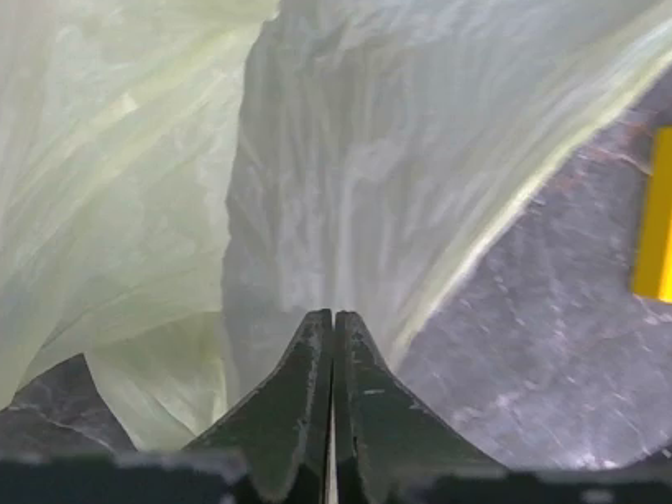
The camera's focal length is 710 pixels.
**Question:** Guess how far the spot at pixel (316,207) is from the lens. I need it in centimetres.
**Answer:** 17.2 centimetres.

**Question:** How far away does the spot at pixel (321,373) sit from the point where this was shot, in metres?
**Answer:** 0.108 metres.

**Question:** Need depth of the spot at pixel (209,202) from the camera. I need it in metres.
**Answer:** 0.164 metres.

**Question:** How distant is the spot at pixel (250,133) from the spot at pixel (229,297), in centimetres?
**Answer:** 3.9 centimetres.

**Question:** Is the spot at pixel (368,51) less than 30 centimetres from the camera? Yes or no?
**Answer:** Yes.

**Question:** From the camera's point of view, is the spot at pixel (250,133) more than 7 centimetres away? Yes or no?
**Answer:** Yes.

